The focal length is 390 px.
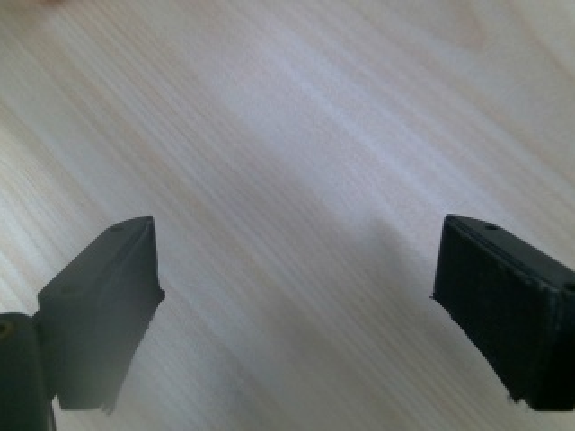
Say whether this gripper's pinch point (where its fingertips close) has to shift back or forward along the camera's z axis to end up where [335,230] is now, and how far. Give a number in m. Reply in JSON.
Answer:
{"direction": "forward", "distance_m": 0.023}

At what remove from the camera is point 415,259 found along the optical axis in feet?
0.443

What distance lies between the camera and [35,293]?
0.139m

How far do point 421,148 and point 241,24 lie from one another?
7.6 cm

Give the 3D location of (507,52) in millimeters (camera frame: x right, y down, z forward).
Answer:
(73, -54, 134)

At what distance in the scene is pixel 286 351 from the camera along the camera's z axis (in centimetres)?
13.6

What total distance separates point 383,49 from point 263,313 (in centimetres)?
10.0

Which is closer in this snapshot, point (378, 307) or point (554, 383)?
point (554, 383)

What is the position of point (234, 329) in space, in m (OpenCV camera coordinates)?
(-0.019, 0.040, 0.137)

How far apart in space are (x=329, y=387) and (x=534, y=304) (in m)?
0.083

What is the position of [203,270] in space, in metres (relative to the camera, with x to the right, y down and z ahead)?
(-0.030, 0.019, 0.137)

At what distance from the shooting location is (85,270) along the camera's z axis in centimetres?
7.1

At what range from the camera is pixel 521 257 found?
7.8cm

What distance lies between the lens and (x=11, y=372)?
5.2cm

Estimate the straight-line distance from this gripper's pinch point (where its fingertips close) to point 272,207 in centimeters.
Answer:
2.7

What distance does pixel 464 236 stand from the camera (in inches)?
3.53

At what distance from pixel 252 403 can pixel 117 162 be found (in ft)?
0.324

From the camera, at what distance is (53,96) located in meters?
0.138

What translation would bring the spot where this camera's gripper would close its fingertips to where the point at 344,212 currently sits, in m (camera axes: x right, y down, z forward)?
(0.018, -0.009, 0.023)

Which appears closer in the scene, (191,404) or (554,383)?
(554,383)

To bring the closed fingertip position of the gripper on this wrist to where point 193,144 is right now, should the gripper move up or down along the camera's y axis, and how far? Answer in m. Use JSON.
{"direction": "up", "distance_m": 0.034}

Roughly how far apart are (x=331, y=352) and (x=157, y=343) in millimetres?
62

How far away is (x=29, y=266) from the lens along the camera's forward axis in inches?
5.46
